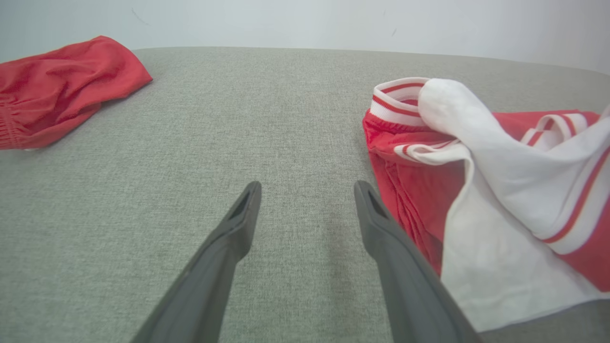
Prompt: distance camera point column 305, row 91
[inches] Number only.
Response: 9.7

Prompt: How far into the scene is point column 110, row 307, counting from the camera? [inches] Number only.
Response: 4.8

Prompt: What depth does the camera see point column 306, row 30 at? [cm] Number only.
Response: 52.3

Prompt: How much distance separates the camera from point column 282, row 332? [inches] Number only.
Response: 4.7

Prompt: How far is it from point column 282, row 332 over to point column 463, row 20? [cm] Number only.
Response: 71.3

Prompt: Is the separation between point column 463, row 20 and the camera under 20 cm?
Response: no

